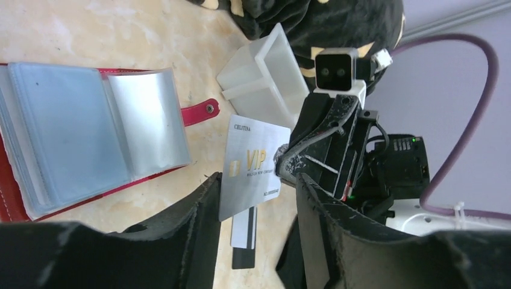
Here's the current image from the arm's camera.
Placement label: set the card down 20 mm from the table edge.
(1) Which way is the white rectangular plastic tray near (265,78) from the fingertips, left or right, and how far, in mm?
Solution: Looks like 7mm right.
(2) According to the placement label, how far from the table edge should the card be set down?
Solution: 20 mm
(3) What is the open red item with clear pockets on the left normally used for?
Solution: Storing cards
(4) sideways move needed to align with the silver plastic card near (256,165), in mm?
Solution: Should be 2mm left.
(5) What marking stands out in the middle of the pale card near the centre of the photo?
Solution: It has the letters "VIP" printed on it in a gold or tan colour.
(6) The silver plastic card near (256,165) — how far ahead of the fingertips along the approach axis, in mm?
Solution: The silver plastic card near (256,165) is 13mm ahead.
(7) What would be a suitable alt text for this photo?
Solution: A black gripper holds a pale card above a table, with an open red folder on the left and a white container behind.
